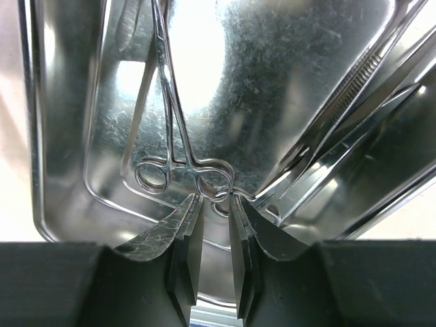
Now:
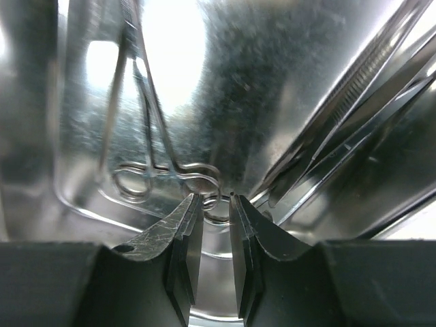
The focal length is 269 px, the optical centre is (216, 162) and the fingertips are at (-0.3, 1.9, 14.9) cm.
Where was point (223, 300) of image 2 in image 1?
[231, 290]
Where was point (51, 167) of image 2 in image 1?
[83, 160]
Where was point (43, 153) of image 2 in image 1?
[77, 147]
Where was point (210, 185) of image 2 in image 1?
[222, 179]
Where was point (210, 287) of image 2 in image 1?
[219, 277]
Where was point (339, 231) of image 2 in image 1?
[339, 223]
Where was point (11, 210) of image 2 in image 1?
[49, 198]
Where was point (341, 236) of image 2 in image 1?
[340, 230]
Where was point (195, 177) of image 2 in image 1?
[209, 170]
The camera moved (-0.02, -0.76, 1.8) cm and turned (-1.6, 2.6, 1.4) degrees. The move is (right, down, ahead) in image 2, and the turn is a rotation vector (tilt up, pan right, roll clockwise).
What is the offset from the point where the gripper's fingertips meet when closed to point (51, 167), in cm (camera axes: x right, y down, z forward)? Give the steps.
Same point in image 1: (83, 160)
Lens distortion: small, but the point shifts too little to triangulate reliably
Depth ≈ 15.9 cm
Right of the camera = (x − centre x) × depth / focal length = (51 − 216) × 15.9 / 269 = -9.8 cm
Down from the camera = (y − centre y) × depth / focal length = (167 − 162) × 15.9 / 269 = 0.3 cm
Offset = (right, down, depth) − fingertips = (-9.8, 0.3, 15.9) − (-0.3, 1.9, 14.9) = (-9.5, -1.6, 1.0) cm
Would the fingertips close on that exact spot? no
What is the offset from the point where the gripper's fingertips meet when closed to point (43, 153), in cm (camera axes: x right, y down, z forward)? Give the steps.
Same point in image 1: (77, 147)
Lens distortion: small, but the point shifts too little to triangulate reliably
Depth ≈ 14.7 cm
Right of the camera = (x − centre x) × depth / focal length = (43 − 216) × 14.7 / 269 = -9.5 cm
Down from the camera = (y − centre y) × depth / focal length = (153 − 162) × 14.7 / 269 = -0.5 cm
Offset = (right, down, depth) − fingertips = (-9.5, -0.5, 14.7) − (-0.3, 1.9, 14.9) = (-9.2, -2.4, -0.2) cm
Would the fingertips close on that exact spot? no
